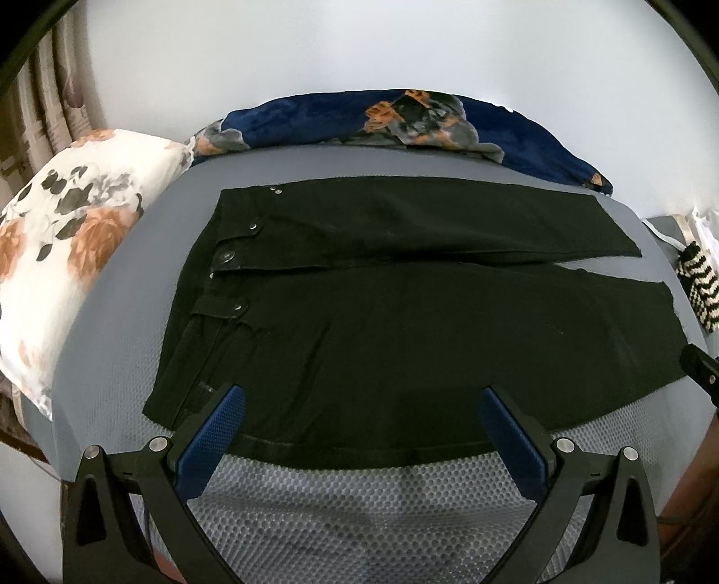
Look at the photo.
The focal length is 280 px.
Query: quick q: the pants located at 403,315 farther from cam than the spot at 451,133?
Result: no
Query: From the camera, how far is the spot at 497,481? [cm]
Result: It's 16.6 cm away.
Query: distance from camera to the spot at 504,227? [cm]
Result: I'd say 33.8 cm.
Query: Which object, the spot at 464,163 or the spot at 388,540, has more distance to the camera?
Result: It's the spot at 464,163.
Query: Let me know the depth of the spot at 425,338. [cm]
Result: Its depth is about 23.8 cm.
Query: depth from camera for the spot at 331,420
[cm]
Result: It's 19.5 cm away.
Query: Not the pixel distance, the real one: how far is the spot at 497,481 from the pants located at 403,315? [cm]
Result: Roughly 17.1 cm.
